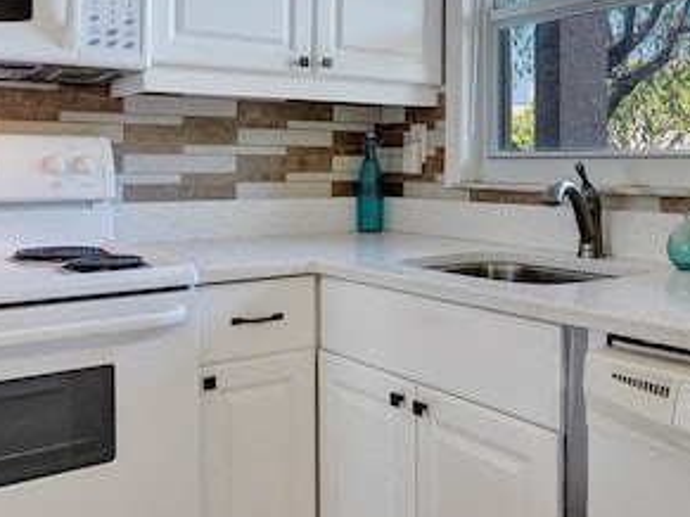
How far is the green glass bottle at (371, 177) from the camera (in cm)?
256.4
